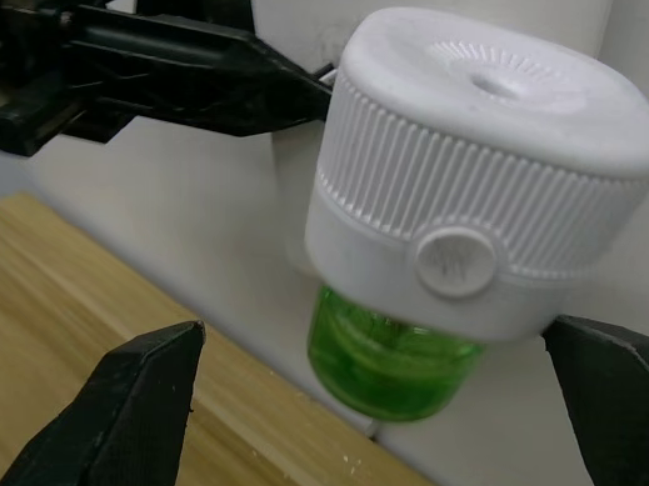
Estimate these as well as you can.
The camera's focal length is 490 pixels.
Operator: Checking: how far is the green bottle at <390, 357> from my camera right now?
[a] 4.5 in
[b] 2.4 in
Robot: a
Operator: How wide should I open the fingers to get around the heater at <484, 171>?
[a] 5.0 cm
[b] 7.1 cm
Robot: a
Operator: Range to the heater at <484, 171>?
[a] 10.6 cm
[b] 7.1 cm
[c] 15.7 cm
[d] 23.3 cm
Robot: b
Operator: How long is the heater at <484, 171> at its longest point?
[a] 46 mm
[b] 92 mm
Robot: b
